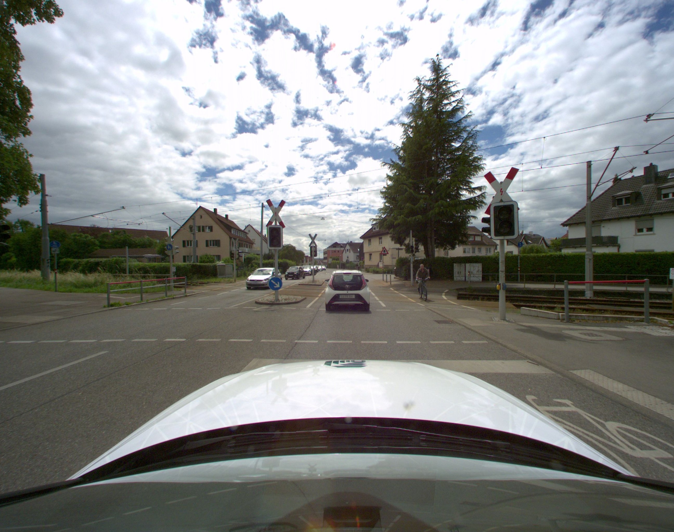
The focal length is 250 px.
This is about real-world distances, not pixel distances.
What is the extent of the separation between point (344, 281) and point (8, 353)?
24.9 ft

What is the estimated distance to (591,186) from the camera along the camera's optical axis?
1369 centimetres

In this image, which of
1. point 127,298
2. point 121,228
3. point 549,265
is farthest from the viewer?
point 121,228

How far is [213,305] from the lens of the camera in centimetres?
1049

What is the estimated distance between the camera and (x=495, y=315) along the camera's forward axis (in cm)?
777

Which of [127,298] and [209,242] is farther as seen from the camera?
[209,242]

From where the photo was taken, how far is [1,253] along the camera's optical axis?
58.3 meters

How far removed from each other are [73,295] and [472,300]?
20577 mm

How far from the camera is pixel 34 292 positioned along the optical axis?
48.2 feet

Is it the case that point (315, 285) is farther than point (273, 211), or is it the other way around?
point (315, 285)

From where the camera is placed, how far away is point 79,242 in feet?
145

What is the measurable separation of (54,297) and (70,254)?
45.1 meters

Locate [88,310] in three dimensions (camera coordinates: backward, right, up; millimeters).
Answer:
(-9343, -9371, -1686)

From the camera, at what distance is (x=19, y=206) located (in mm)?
9814

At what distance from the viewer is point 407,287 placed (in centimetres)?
1766

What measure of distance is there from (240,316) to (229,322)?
0.81 m

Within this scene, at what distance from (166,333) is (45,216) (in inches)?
872

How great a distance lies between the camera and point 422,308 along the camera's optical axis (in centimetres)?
952

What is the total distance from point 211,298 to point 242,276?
17.4m

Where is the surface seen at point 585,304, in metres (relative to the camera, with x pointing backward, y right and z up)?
(-11.53, 11.14, -1.81)

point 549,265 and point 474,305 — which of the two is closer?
point 474,305

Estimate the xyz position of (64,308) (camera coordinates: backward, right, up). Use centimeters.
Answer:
(-969, -1066, -169)

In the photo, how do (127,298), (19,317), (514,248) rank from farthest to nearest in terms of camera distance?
(514,248) → (127,298) → (19,317)
